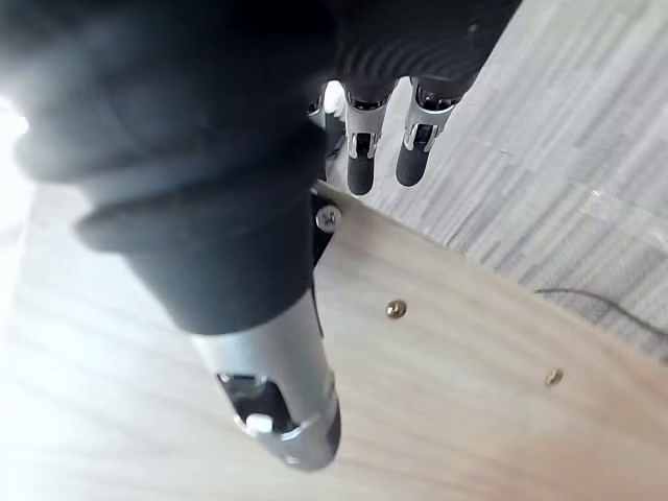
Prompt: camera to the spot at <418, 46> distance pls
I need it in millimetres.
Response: approximately 66 millimetres

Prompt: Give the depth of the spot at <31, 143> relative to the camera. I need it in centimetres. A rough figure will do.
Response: approximately 5 centimetres

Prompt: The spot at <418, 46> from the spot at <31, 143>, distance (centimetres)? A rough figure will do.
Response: approximately 7 centimetres

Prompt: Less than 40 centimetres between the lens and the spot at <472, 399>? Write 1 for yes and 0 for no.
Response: 1

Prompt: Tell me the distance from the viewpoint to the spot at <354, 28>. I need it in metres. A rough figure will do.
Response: approximately 0.06 metres

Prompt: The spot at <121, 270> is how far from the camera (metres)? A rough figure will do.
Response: approximately 0.12 metres

